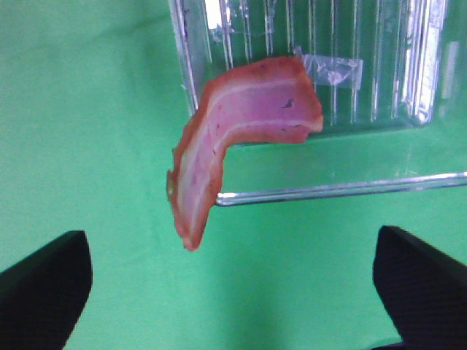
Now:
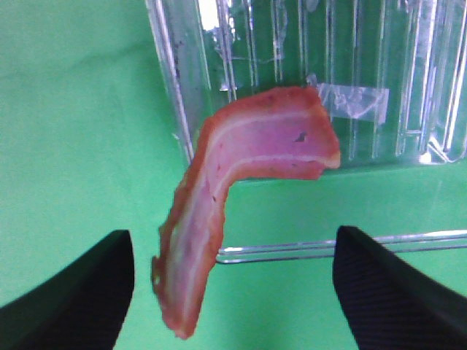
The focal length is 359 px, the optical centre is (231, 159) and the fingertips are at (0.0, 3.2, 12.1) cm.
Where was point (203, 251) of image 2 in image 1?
[205, 189]
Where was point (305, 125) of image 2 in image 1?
[292, 91]
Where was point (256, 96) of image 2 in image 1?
[250, 65]
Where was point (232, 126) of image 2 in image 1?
[229, 91]
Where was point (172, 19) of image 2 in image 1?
out of view
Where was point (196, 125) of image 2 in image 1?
[200, 85]
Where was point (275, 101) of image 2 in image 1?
[266, 70]
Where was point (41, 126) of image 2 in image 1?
[63, 93]
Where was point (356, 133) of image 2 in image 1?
[336, 100]
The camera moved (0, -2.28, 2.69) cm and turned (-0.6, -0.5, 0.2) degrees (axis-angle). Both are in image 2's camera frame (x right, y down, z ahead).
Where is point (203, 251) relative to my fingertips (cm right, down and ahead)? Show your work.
Same point in image 1: (205, 189)
Lens distortion: small
Without the rotation = (205, 189) rotated by (0.6, 0.5, -0.2) degrees = (208, 185)
Shift in y = 185 - 251 = -66 px
Pixels from centre = 185 - 159 = 26 px
Depth = (focal length * move down - pixels from centre * move ahead) / shift = (359 * (-2.28) - 26 * 2.69) / (-66) = (-818.52 - 69.94) / (-66) = -888.46 / (-66) = 13.5 cm
Right of the camera = (x - centre x) * depth / focal length = (203 - 231) * 13.5 / 359 = -1.1 cm
Down from the camera = (y - centre y) * depth / focal length = (251 - 159) * 13.5 / 359 = 3.5 cm
From the fingertips = (right, down, depth) - fingertips = (-1.1, 3.5, 13.5) - (0.0, 3.2, 12.1) = (-1.1, 0.3, 1.4) cm
Between the fingers? maybe
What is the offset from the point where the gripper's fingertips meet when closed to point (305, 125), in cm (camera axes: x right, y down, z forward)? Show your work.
Same point in image 1: (292, 91)
Lens distortion: small
Without the rotation = (292, 91) rotated by (0.6, 0.5, -0.2) degrees = (295, 87)
Shift in y = 87 - 125 = -38 px
Pixels from centre = 87 - 159 = -72 px
Depth = (focal length * move down - pixels from centre * move ahead) / shift = (359 * (-2.28) - (-72) * 2.69) / (-38) = (-818.52 - (-193.68)) / (-38) = -624.84 / (-38) = 16.4 cm
Right of the camera = (x - centre x) * depth / focal length = (305 - 231) * 16.4 / 359 = 3.4 cm
Down from the camera = (y - centre y) * depth / focal length = (125 - 159) * 16.4 / 359 = -1.6 cm
From the fingertips = (right, down, depth) - fingertips = (3.4, -1.6, 16.4) - (0.0, 3.2, 12.1) = (3.4, -4.8, 4.3) cm
Between the fingers? no
